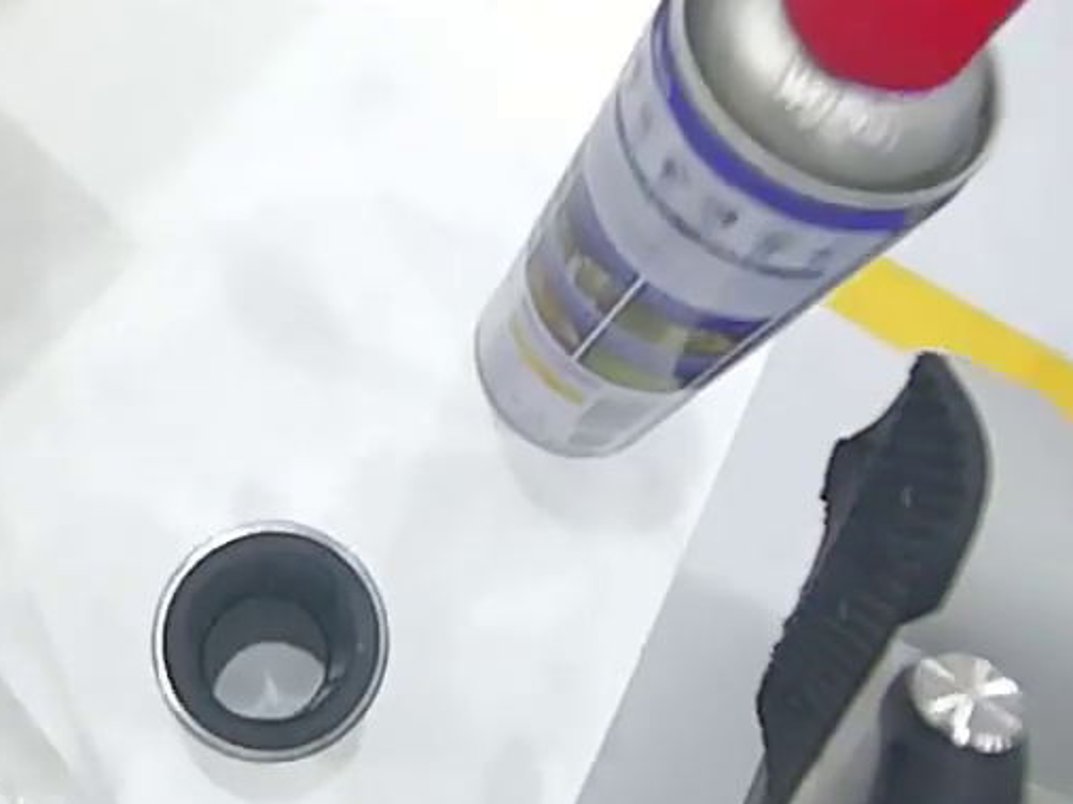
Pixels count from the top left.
Quick one: depth of the cylinder? Write numbers in words.
Answer:
Twenty-eight centimetres.
Looking at the picture, what's the actual width of the cylinder? Write numbers in words.
Answer:
Five centimetres.
So how far is the can at [748, 193] from the cylinder at [267, 640]? Write numbers in words.
Answer:
Eighteen centimetres.
Depth estimate for the can, please. Write numbers in words.
Answer:
Seventeen centimetres.
